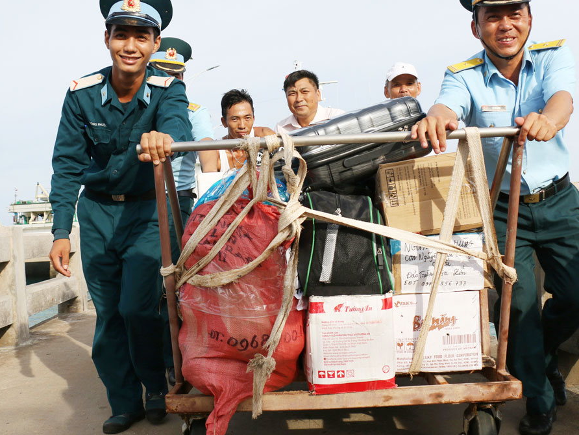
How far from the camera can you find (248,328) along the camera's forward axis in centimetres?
237

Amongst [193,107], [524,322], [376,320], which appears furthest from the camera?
[193,107]

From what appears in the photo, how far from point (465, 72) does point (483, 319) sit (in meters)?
1.35

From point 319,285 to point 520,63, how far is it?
1708mm

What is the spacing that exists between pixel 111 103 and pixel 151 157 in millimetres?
1155

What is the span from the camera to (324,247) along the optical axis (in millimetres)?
2366

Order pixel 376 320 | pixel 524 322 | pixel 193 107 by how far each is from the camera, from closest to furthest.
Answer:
1. pixel 376 320
2. pixel 524 322
3. pixel 193 107

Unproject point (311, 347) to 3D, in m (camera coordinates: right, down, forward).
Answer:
(0.09, 0.51, 2.32)

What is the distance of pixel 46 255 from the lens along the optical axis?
6.55 meters

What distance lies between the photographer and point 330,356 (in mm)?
2295

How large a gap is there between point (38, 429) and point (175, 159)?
73.6 inches

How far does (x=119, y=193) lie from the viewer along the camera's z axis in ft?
11.1

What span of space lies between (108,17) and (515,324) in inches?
106

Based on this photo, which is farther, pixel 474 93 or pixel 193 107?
pixel 193 107

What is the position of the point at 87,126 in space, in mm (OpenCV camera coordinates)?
(-1155, -522, 3403)

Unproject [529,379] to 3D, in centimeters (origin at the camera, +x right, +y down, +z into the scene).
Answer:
(120, 81, 289)

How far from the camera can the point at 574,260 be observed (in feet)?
9.54

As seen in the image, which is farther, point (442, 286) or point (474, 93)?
point (474, 93)

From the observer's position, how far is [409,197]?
8.21ft

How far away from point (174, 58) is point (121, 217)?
280cm

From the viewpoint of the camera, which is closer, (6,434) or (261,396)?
(261,396)

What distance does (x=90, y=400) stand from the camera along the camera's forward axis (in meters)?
3.93

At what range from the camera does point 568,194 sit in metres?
2.97
